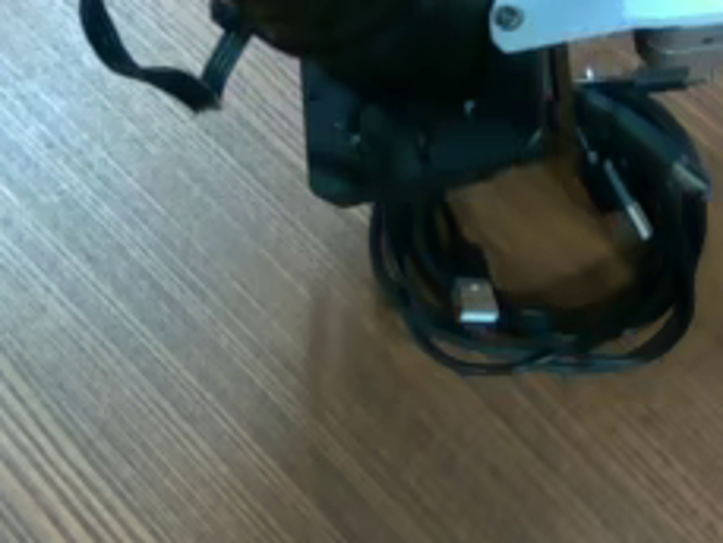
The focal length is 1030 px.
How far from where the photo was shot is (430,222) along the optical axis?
1.150 ft

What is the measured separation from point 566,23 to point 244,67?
0.502 feet

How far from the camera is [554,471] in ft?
1.118

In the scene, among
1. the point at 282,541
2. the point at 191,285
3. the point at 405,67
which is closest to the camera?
the point at 405,67

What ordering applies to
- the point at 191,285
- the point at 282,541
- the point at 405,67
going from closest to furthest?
the point at 405,67, the point at 282,541, the point at 191,285

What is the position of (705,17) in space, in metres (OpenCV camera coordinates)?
(0.077, -0.057, 0.254)

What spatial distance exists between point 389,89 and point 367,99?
0.011 metres

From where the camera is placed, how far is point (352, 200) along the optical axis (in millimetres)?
301

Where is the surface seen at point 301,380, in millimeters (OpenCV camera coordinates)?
(-21, 37, 346)

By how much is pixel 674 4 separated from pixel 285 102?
0.158 m

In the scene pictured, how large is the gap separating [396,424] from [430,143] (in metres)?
0.102

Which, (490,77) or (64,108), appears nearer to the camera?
(490,77)

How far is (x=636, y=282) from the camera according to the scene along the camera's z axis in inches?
14.15

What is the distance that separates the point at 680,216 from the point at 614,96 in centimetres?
4.5

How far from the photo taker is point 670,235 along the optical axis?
1.169ft

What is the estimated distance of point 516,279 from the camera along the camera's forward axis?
0.360m

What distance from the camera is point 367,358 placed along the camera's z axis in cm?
35.0

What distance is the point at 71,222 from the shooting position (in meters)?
0.360

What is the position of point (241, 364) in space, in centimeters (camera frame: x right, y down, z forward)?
(-4.1, 3.2, 34.7)

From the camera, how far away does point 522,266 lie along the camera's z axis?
1.185 ft

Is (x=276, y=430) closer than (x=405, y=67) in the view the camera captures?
No

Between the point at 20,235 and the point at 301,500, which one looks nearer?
the point at 301,500

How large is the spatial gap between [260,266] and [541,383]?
10.2 centimetres
